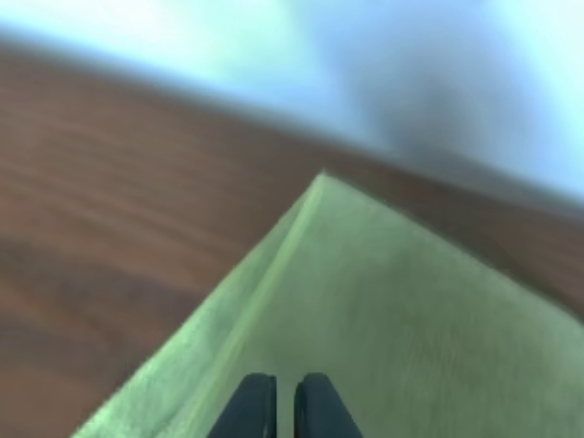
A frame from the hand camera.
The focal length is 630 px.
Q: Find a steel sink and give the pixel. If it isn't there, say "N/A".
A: N/A
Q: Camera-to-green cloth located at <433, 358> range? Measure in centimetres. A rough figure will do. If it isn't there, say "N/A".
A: 21 centimeters
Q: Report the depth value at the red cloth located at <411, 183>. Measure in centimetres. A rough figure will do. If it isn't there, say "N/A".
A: N/A
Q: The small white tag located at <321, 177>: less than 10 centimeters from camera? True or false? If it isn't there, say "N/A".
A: N/A
